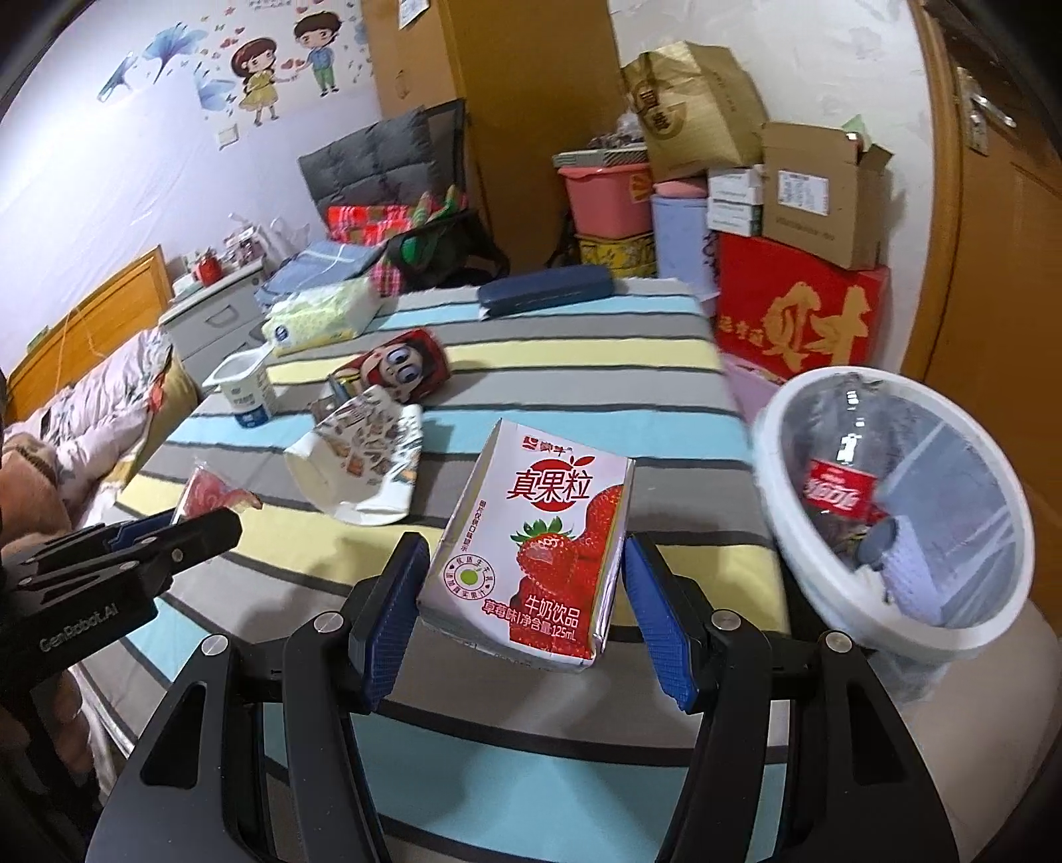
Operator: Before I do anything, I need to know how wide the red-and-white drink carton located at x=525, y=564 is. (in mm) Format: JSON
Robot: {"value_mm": 50}
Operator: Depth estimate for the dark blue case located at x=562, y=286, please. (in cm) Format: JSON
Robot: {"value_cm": 40.2}
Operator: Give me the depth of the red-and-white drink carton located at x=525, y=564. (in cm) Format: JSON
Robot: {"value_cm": 10.8}
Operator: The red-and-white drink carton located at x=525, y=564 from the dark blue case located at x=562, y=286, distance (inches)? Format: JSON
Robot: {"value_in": 13.9}
